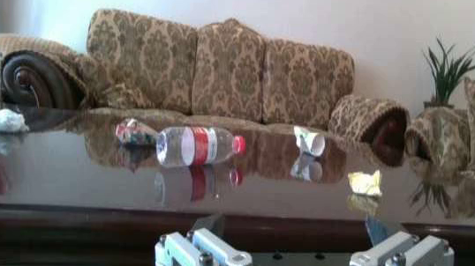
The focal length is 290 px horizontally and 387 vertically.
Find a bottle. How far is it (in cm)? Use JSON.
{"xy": [183, 146], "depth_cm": 61.1}
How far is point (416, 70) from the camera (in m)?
2.880
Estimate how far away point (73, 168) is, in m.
0.534
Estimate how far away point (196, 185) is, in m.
0.541
